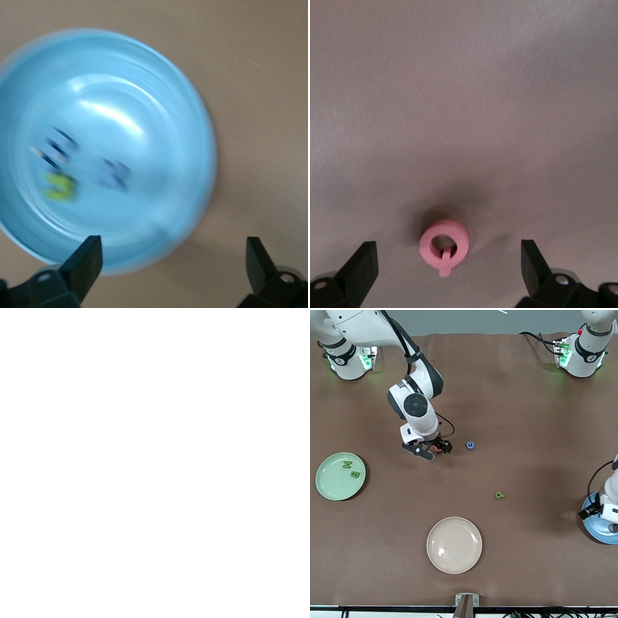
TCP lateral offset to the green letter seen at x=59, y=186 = 10.7 centimeters to the left
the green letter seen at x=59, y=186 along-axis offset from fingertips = 6.1 centimeters
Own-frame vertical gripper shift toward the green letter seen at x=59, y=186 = Up
